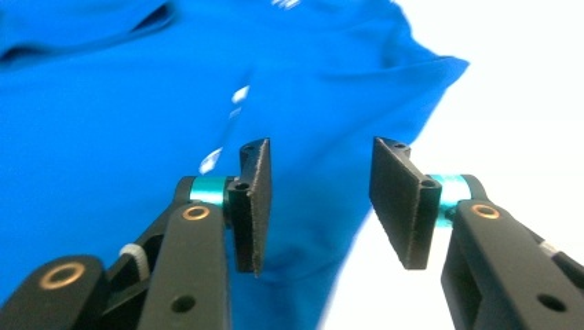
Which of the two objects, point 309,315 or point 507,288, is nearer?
point 507,288

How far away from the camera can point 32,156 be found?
15.9 cm

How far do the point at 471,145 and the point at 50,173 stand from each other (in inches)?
8.65

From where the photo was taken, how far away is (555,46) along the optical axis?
7.52 inches

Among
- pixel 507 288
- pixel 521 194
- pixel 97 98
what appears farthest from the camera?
pixel 97 98

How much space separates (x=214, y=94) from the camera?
177 millimetres

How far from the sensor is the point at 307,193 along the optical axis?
0.139m

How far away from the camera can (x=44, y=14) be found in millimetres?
206

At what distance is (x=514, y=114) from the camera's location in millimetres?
165

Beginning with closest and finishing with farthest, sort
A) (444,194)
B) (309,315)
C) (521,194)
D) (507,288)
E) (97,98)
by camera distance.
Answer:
1. (507,288)
2. (444,194)
3. (309,315)
4. (521,194)
5. (97,98)

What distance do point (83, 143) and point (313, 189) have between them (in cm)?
12.8

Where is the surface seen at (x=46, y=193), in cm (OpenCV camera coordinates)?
(-12.3, 1.4, 14.8)

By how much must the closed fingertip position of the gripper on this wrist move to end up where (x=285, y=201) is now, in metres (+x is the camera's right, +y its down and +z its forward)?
(-0.011, 0.010, 0.022)

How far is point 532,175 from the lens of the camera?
14.7cm

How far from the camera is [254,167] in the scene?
0.290 ft

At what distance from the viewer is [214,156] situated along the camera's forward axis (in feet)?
0.511

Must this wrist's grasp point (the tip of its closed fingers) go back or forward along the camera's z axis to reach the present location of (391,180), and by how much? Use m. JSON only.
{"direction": "back", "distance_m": 0.017}

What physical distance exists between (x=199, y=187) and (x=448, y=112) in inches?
5.73

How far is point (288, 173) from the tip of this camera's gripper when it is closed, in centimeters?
3.6

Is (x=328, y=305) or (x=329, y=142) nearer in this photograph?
(x=328, y=305)

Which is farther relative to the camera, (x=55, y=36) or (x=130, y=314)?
(x=55, y=36)

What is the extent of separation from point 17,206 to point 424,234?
18.2 cm

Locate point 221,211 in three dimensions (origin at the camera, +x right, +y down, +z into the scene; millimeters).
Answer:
(-17, 11, 71)

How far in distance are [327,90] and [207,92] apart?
0.071 meters

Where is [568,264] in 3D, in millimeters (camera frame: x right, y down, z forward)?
(56, 20, 60)

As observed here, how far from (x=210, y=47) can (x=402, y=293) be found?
0.179 metres

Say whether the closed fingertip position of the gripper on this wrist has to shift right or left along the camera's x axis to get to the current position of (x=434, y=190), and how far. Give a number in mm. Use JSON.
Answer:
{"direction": "right", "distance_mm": 28}
